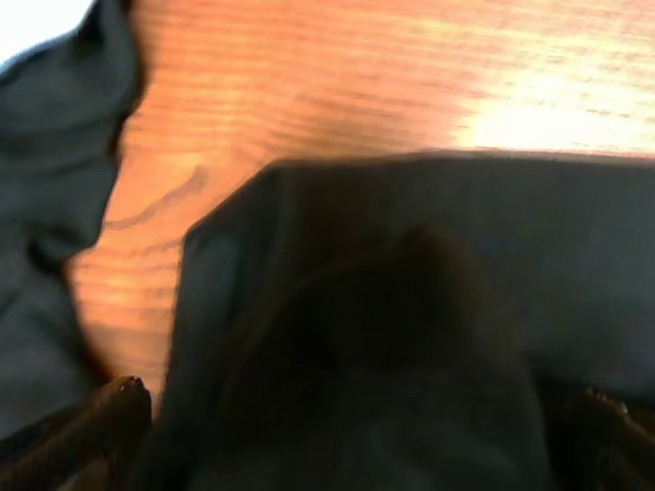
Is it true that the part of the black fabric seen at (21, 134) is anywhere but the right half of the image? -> yes
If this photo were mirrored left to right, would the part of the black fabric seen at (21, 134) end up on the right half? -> yes
